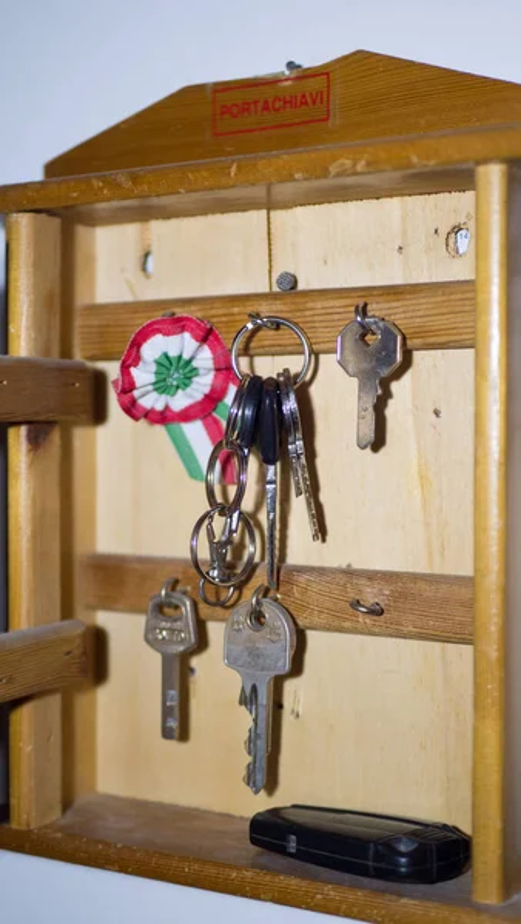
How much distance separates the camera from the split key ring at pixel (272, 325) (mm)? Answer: Depth: 600 mm.
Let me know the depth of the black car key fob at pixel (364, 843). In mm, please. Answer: About 565 mm from the camera.
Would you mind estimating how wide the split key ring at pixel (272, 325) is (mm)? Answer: About 23 mm across.
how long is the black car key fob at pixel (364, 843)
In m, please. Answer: It comes to about 0.064 m.
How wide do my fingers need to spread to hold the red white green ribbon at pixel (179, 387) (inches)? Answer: Probably around 1.4 in.
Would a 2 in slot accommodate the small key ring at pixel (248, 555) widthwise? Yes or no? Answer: yes
